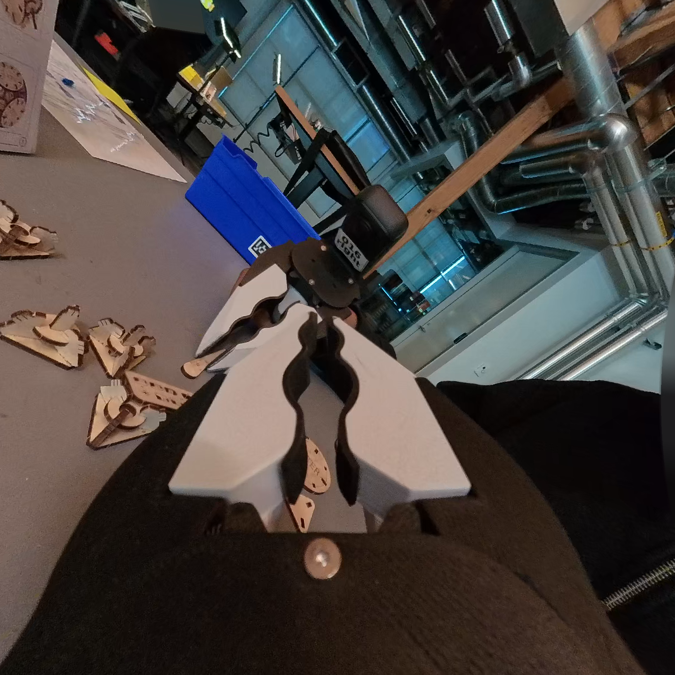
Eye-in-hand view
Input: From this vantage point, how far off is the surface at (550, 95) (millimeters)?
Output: 2521 millimeters.
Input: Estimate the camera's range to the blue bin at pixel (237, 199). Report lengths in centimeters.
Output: About 45.1 centimeters from the camera.
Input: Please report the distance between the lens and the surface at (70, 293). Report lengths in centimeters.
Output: 17.1 centimeters.
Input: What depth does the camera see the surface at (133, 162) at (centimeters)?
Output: It's about 38.3 centimeters away.
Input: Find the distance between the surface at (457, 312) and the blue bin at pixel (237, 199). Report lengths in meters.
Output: About 3.763 meters, straight-line.
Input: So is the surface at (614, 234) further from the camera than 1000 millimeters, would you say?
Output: yes
